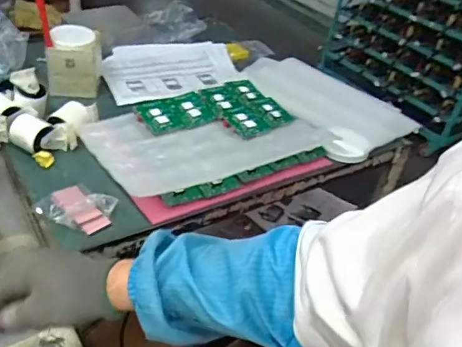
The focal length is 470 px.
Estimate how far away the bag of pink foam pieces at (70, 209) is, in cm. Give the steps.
Endpoints: (42, 198), (111, 223)
Physical size ~ 11.6 cm
Apparent size = sqrt((111 - 42)**2 + (223 - 198)**2) = 73 px
Distance = focal length * physical size / apparent size = 470 * 11.6 / 73 = 74.7 cm
